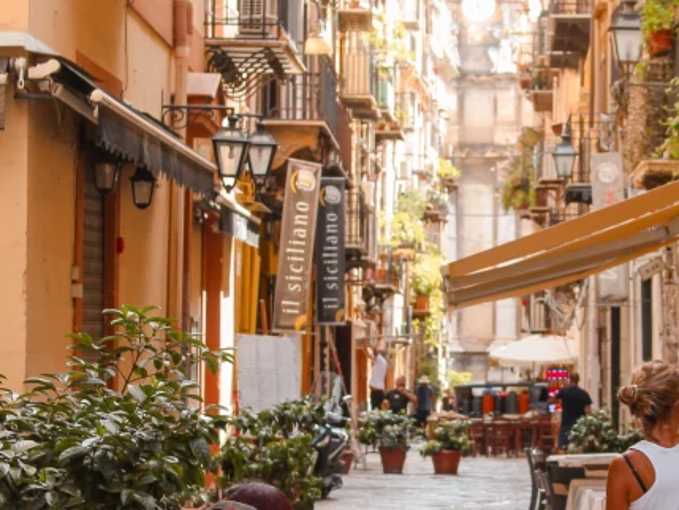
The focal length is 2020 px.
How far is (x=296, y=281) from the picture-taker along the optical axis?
23.9 metres

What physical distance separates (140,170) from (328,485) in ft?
26.9

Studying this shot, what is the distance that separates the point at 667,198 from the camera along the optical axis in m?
14.2

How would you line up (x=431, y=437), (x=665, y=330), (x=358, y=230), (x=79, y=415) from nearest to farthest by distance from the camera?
(x=79, y=415)
(x=665, y=330)
(x=431, y=437)
(x=358, y=230)

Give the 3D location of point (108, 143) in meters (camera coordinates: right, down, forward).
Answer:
(-1.47, -0.71, 13.15)

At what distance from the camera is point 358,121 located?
44.2m

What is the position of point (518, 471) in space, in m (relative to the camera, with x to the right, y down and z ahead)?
(3.01, 3.65, 33.95)

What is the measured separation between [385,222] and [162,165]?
44.1 metres

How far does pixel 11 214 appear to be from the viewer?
518 inches

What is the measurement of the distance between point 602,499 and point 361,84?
96.2 feet

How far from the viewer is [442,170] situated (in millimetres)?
75248

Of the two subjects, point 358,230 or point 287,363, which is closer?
point 287,363

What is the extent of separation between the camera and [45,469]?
7928mm

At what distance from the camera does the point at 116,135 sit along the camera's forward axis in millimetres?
13417

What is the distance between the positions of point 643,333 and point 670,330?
4.70 meters

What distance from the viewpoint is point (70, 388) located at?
944 centimetres

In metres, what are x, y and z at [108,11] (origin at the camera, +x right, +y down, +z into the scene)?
(-1.76, -1.85, 15.80)

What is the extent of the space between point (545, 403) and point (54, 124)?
4210 centimetres

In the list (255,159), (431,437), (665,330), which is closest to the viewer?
(255,159)

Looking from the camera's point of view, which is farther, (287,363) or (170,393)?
(287,363)

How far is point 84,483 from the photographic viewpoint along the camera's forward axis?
800cm

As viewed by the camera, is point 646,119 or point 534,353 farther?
point 534,353

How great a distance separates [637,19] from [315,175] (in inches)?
174
